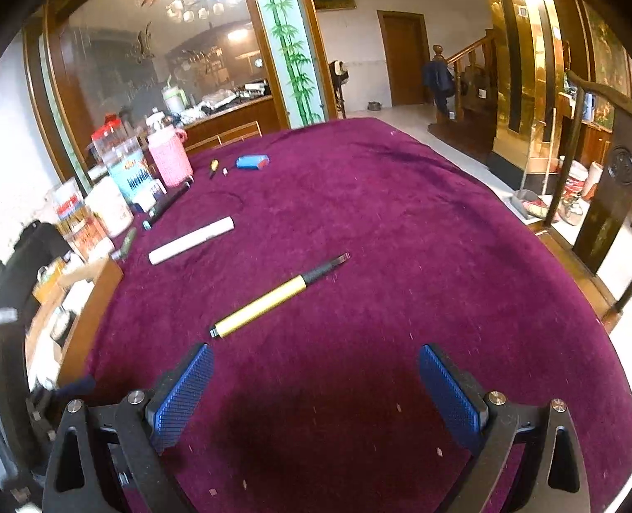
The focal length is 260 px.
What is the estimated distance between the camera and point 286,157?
1.600ft

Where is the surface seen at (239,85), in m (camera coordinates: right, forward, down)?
(-0.401, 1.082, -0.916)

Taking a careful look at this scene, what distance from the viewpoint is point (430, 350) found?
93mm

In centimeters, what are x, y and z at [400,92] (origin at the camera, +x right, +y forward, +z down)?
(155.1, 381.4, -307.1)

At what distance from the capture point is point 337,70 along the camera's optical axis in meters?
2.468

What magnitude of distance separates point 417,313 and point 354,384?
72mm

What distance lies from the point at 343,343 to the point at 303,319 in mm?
39

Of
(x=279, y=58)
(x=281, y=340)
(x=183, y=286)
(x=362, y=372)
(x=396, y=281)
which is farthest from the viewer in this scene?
(x=279, y=58)

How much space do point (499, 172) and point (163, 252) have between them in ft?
7.622

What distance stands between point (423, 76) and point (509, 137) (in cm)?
150.7

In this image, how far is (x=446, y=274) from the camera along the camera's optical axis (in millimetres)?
197

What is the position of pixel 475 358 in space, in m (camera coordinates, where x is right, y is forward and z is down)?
(0.108, 0.137, 0.067)

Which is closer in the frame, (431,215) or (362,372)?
(362,372)

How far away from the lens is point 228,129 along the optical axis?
3.596 ft

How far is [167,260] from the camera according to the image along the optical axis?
11.77 inches

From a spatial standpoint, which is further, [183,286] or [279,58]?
[279,58]

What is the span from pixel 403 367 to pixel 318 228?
0.179 m

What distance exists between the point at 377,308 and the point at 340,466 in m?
0.117

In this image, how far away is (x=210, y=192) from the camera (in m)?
0.443

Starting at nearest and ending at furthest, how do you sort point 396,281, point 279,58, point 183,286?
1. point 396,281
2. point 183,286
3. point 279,58

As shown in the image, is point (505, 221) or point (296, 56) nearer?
point (505, 221)

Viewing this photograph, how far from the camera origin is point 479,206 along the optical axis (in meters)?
0.245

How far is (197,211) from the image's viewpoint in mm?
392
